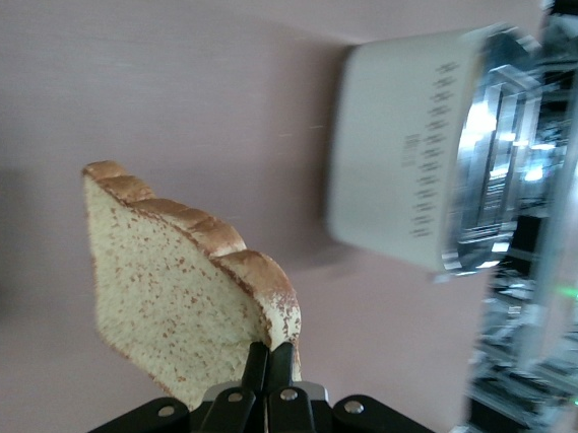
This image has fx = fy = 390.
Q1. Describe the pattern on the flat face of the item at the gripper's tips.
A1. Small reddish-brown speckles

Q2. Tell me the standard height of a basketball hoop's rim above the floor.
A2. A standard basketball rim is 10 feet, or about 3.05 metres, above the floor.

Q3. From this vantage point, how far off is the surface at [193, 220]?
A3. Looking through the camera, the surface at [193, 220] is about 0.169 m away.

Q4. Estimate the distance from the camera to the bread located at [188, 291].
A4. Measured from the camera, the bread located at [188, 291] is 0.170 m away.

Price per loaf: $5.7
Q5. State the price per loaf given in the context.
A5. $5.7

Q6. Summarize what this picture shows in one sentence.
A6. A black gripper holds a slice of bread above a pale surface, near a cream toaster with a shiny metallic top.

